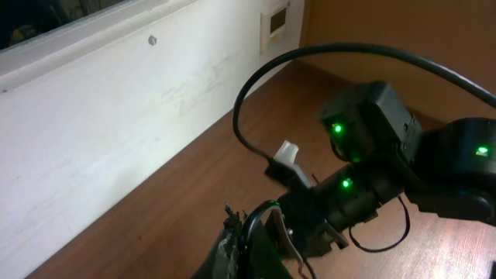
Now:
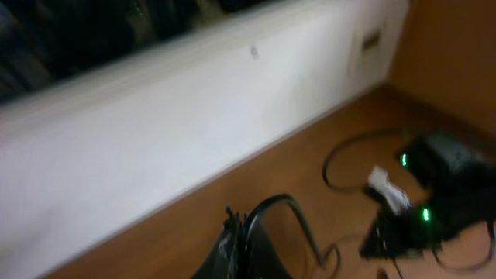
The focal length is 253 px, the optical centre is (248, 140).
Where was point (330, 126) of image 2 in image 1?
[252, 110]
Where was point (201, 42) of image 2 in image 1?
[76, 33]
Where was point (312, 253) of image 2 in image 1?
hidden
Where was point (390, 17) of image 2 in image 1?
out of view
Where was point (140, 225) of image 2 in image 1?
[48, 267]
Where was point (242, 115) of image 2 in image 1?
[153, 114]
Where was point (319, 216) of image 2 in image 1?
[254, 205]
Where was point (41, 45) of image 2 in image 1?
out of view
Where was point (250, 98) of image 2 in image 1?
[159, 94]
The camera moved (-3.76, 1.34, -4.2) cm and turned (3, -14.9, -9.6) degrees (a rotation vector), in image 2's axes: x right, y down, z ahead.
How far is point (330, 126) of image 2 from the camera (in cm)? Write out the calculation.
Match in image 1: (252, 110)
Lens distortion: small
Without the rotation = (252, 110) rotated by (-3, 14.9, 9.6) degrees = (323, 129)
Shift in x = 323 − 330 = -7 px, too small to triangulate
Depth ≈ 85.4 cm
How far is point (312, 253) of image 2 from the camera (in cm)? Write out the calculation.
Match in image 1: hidden, so can't triangulate
Depth ≈ 57.8 cm
